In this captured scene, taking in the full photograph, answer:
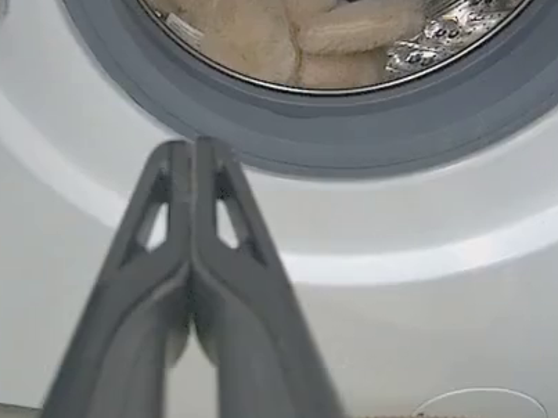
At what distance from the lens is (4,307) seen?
1.692 feet

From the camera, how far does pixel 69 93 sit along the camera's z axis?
1.359 ft

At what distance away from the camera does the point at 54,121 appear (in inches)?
16.75

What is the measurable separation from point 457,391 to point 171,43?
1.164 ft

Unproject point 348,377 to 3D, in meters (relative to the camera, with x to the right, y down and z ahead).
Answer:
(0.049, 0.132, 0.560)

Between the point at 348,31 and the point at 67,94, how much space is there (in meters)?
0.227

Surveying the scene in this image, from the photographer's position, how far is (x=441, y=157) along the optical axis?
1.476 ft

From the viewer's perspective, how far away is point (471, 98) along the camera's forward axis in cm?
44.5

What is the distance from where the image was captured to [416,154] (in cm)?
44.5

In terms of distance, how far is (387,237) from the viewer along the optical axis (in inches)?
19.27

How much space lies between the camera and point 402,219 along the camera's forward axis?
47.9 cm

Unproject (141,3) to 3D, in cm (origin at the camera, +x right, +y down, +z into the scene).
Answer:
(-10.4, -15.0, 47.8)

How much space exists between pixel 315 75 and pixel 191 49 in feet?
0.351

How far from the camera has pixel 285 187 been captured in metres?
0.463

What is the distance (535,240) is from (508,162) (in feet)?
0.191

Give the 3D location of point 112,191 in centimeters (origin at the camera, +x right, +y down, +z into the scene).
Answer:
(-11.8, -1.1, 46.0)

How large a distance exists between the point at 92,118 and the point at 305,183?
14.8cm
